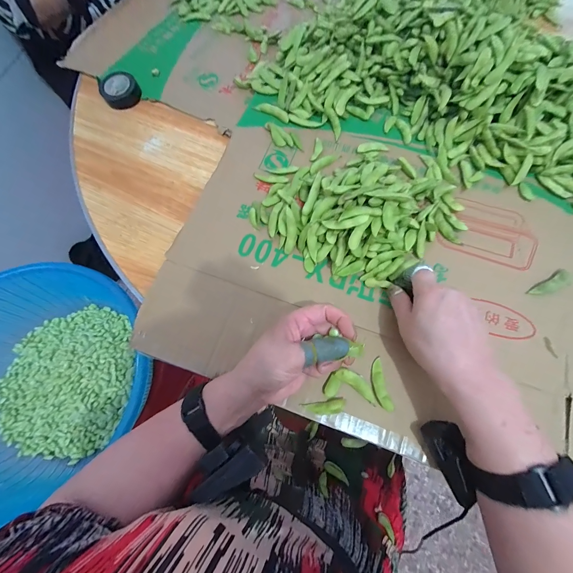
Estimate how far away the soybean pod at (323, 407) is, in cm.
29.5
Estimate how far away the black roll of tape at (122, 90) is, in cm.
45.4
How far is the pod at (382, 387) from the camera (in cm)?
29.9
